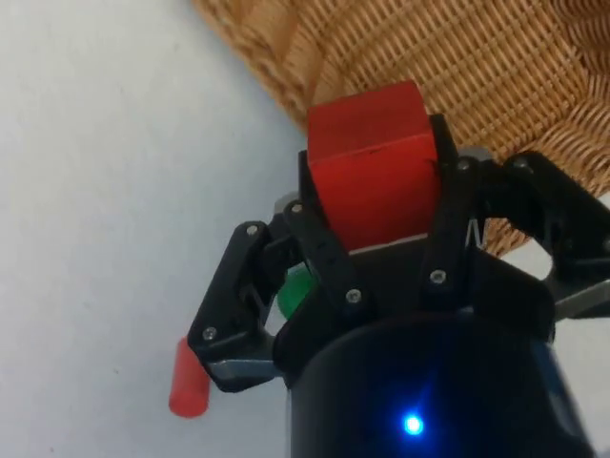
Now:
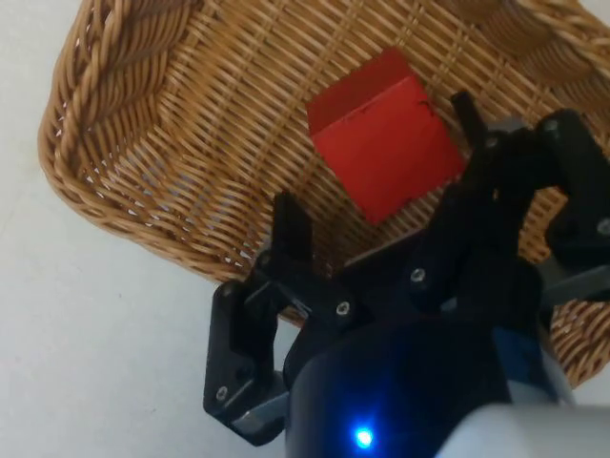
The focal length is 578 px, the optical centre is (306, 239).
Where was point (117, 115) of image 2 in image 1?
out of view
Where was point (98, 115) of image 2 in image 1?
out of view
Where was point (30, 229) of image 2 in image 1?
out of view
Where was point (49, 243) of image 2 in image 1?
[70, 16]
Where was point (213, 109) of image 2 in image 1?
out of view
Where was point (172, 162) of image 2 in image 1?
out of view
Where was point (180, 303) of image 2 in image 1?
[178, 118]
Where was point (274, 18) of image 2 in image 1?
out of view
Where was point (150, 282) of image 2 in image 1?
[156, 87]
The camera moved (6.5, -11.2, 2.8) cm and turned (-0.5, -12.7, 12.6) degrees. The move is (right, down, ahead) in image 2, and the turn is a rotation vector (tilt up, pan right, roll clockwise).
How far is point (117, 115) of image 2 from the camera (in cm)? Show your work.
Match in image 1: out of view, so can't triangulate
Depth ~ 27.0 cm
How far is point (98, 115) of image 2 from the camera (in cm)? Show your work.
Match in image 1: out of view, so can't triangulate
Depth ~ 25.6 cm
